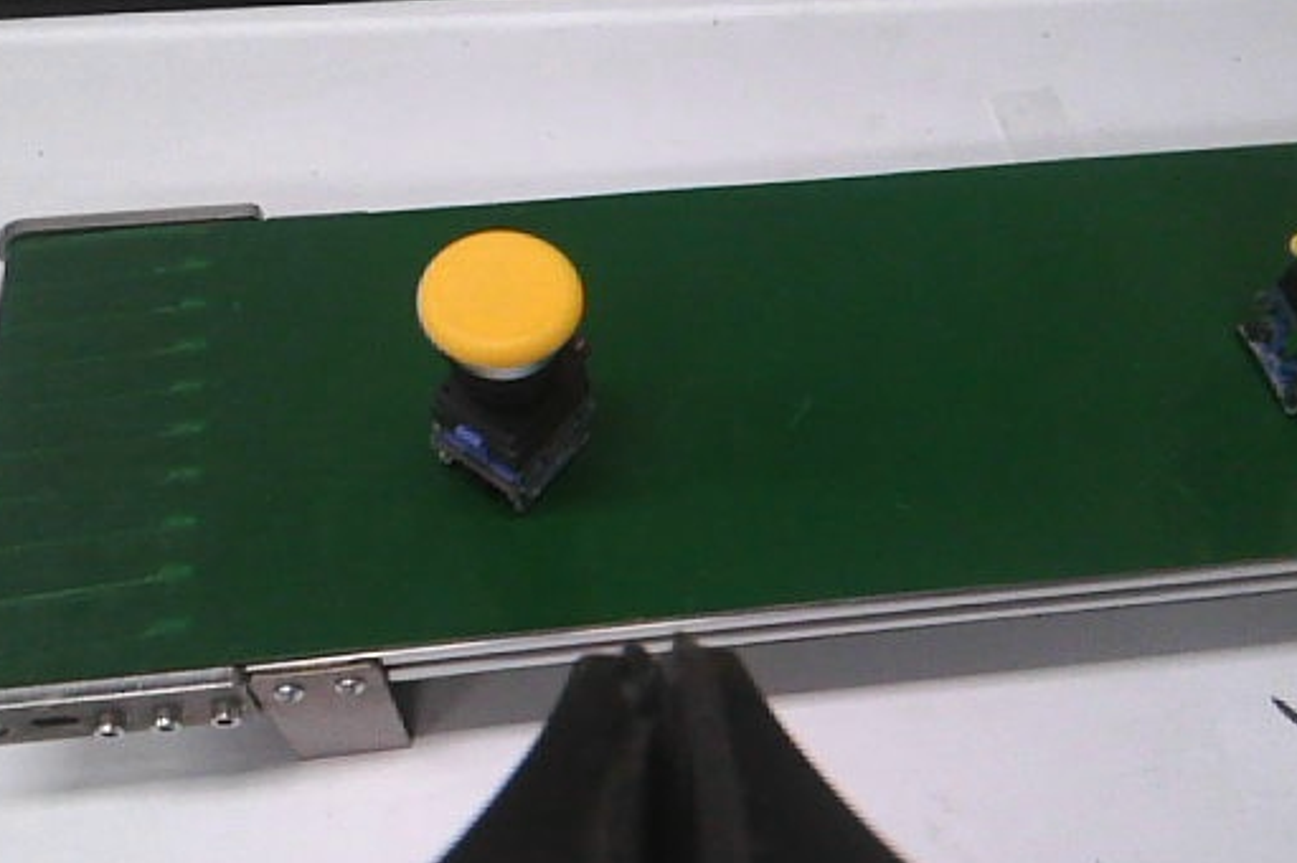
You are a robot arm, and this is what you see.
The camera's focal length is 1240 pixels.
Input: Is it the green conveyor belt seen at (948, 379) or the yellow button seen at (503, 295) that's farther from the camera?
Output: green conveyor belt
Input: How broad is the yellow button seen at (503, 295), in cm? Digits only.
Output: 3.8
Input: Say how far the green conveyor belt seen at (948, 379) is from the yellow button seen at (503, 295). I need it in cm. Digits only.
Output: 14.5
